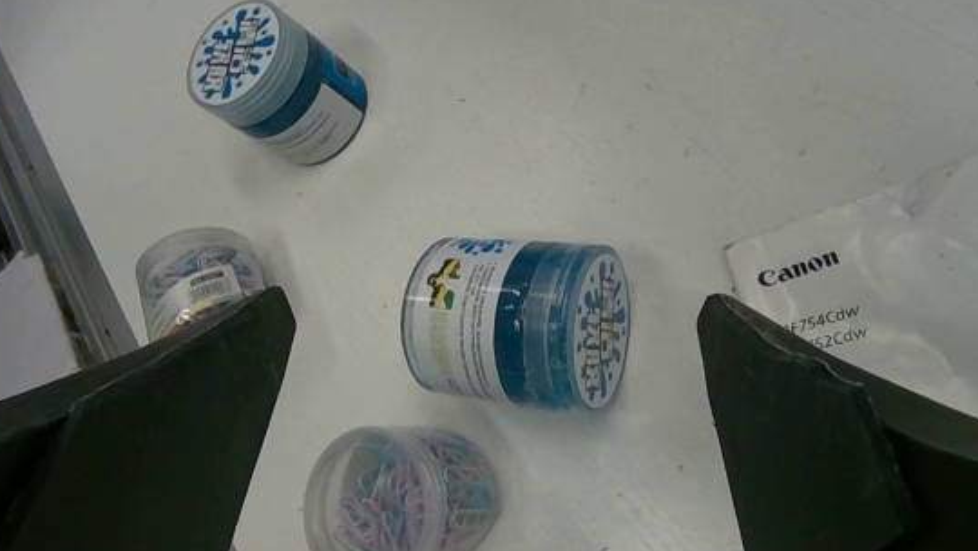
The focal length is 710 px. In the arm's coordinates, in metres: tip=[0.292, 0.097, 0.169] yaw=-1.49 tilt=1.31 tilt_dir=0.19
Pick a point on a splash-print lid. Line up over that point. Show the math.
Splash-print lid: pixel (247, 58)
Where the gripper would land: (661, 415)
Gap right in the picture ≈ -0.178 m
Gap up in the picture ≈ 0.172 m
Picture right, in the arm's axes = (cos(yaw), sin(yaw)) = (cos(-1.49), sin(-1.49)) = (0.081, -0.997)
Picture up, in the arm's axes = (-sin(yaw), cos(yaw)) = (0.997, 0.081)
Move = gap right × picture right + gap up × picture up = -0.178 × (0.081, -0.997) + 0.172 × (0.997, 0.081) = (0.157, 0.191) m
Target = tip + move = (0.292, 0.097) + (0.157, 0.191) = (0.449, 0.288) m
Distance to move = √(0.157² + 0.191²) = 0.247 m
Lined up already (within 0.02 m)? 0.247 ≥ 0.02, so no
